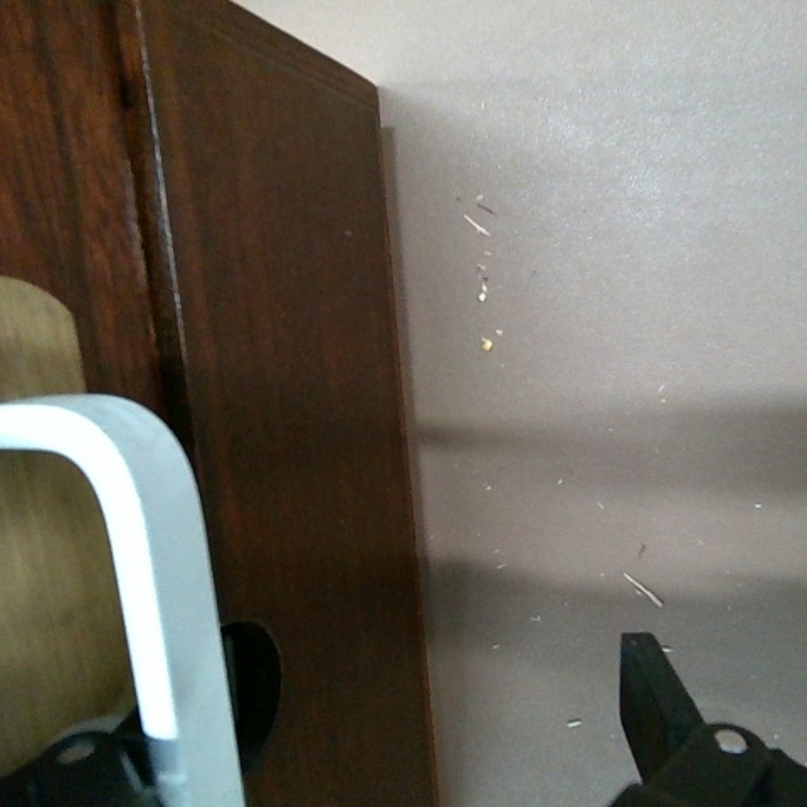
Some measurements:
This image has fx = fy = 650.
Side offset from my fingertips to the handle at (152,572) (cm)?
left 4 cm
